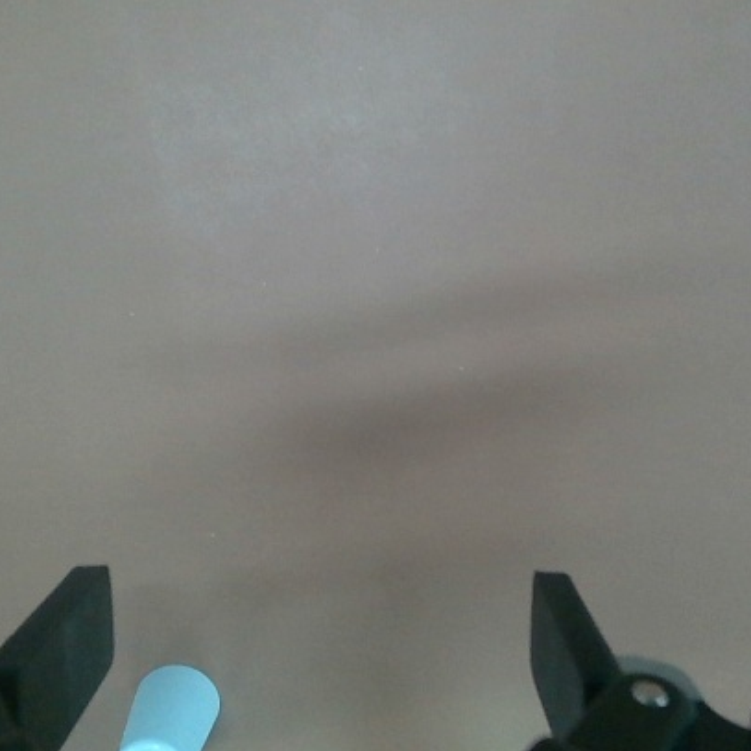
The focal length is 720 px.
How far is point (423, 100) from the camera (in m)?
0.547
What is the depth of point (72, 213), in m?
0.562
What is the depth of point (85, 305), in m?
0.575
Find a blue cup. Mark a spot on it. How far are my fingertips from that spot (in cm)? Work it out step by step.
Where the fingertips would meet: at (328, 585), depth ~ 16.4 cm
Blue cup: at (168, 713), depth ~ 57.8 cm
Ahead = object depth - fingertip depth = 57.8 - 16.4 = 41.4 cm
Right of the fingertips ~ -15.8 cm
Down from the fingertips ~ 25.6 cm
Straight-line distance = sqrt(ahead**2 + right**2 + down**2) = sqrt(41.4**2 + (-15.8)**2 + 25.6**2) = 51.2 cm
